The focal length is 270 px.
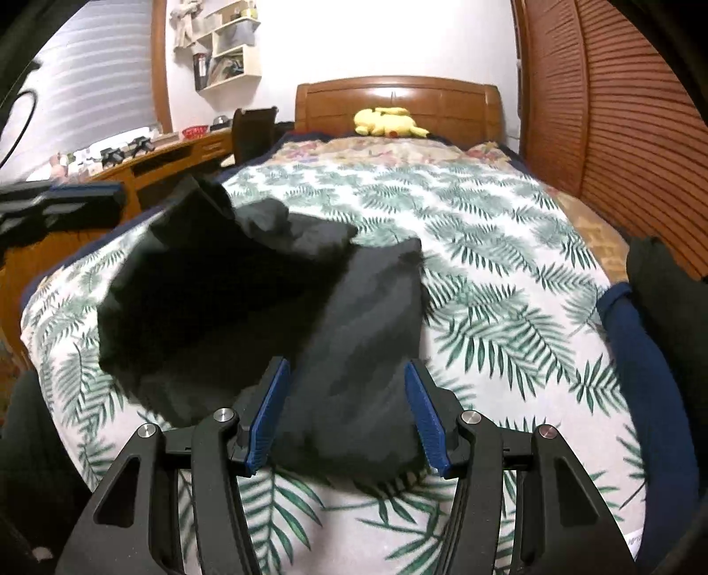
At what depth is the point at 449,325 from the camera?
0.881 ft

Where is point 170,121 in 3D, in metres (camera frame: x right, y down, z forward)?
(-1.345, -1.321, 1.457)

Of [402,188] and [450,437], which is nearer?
[450,437]

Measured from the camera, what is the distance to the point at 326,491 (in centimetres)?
13.4

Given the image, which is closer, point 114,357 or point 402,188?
point 114,357

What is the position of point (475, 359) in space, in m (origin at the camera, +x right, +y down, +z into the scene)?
(0.118, 0.061, 0.223)

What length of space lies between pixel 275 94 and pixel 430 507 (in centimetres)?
242.7

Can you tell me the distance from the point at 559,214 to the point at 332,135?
1659 millimetres

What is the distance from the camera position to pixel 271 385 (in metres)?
0.09

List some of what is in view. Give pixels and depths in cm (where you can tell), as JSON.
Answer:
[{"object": "yellow plush toy", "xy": [389, 121], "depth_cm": 140.9}, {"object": "desk", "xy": [168, 154], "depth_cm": 126.0}, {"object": "garment", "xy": [213, 300]}]

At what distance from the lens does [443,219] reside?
487 mm

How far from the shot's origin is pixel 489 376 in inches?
8.02

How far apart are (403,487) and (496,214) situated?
0.52 metres

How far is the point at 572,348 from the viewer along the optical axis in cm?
20.5

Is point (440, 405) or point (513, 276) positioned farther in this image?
point (513, 276)

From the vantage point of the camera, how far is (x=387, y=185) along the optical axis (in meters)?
0.67

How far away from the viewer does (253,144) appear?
138.5 centimetres

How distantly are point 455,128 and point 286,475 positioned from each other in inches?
75.09
